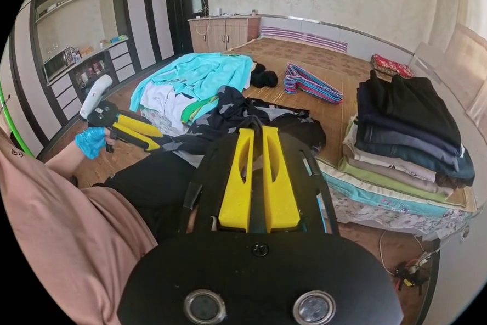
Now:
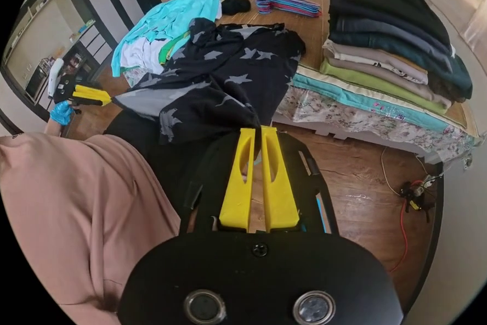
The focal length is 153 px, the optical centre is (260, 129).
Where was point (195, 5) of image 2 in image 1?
[227, 68]
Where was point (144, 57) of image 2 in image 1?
[166, 106]
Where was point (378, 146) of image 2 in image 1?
[377, 230]
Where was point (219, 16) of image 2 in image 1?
[246, 86]
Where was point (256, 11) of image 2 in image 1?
[282, 88]
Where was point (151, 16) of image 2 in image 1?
[182, 64]
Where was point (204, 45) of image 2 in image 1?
[230, 117]
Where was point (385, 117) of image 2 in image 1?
[390, 210]
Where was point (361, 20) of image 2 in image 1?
[388, 132]
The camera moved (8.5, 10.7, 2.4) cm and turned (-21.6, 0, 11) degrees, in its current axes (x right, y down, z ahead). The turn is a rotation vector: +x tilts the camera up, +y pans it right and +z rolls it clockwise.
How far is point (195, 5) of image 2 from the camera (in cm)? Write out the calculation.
In image 1: (227, 68)
Lens distortion: too large to triangulate
Estimated depth: about 75.1 cm
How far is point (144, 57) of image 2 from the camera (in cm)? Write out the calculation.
In image 1: (166, 106)
Lens distortion: too large to triangulate
Estimated depth: about 68.1 cm
